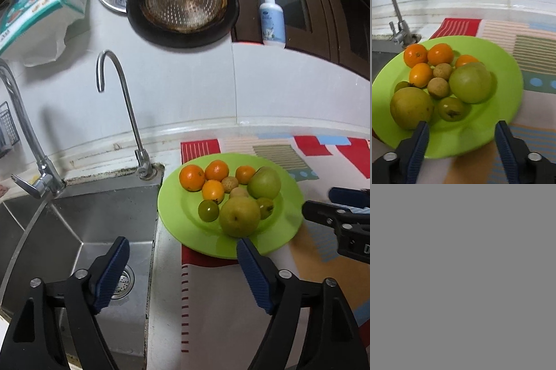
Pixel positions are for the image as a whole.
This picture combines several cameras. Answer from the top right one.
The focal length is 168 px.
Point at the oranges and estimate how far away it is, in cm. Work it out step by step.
Location: (416, 55)
Edge pixels: (403, 59), (427, 50)
Apparent size = √((427 - 403)² + (59 - 50)²) = 26 px
True size ≈ 4.0 cm
Depth = focal length · true size / apparent size = 168 · 4.0 / 26 = 25.8 cm
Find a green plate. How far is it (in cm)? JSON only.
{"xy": [503, 66], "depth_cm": 23.3}
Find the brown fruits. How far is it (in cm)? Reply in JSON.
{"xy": [438, 87], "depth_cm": 21.0}
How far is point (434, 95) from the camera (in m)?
0.21
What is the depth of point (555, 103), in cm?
19.5
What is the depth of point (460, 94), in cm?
19.4
